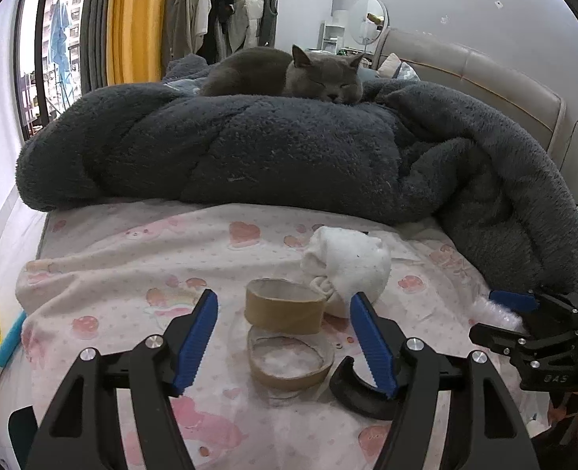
For the log: distance between the spot at pixel x=216, y=427 and the upright brown cardboard tape core located at x=285, y=306?
Options: 8 cm | 5 cm | 15 cm
-> 8 cm
what's the real distance the heaped dark fluffy blanket located at x=245, y=148 to the grey cat located at x=312, y=72
Options: 22 cm | 16 cm
-> 16 cm
Who's closer to the camera, the pink patterned bedsheet located at x=127, y=262 or the heaped dark fluffy blanket located at x=245, y=148?
Options: the pink patterned bedsheet | the heaped dark fluffy blanket
-> the pink patterned bedsheet
Give an estimate of the distance between the pink patterned bedsheet located at x=127, y=262 and the white balled cloth located at x=348, y=271.
Options: 8 cm | 18 cm
-> 18 cm
Which of these is closer to the viewer: the grey cat located at x=312, y=72 or the white balled cloth located at x=348, y=271?
Options: the white balled cloth | the grey cat
-> the white balled cloth
Depth of the upright brown cardboard tape core located at x=285, y=306 from the viewer?
Options: 7 cm | 13 cm
-> 13 cm
Camera distance of the spot at pixel x=458, y=231?
Options: 40 cm | 26 cm | 16 cm | 63 cm
-> 26 cm
Please tell me whether the spot at pixel x=463, y=148 or the spot at pixel x=250, y=311 is farther from the camera.
Options: the spot at pixel x=463, y=148 | the spot at pixel x=250, y=311
-> the spot at pixel x=463, y=148
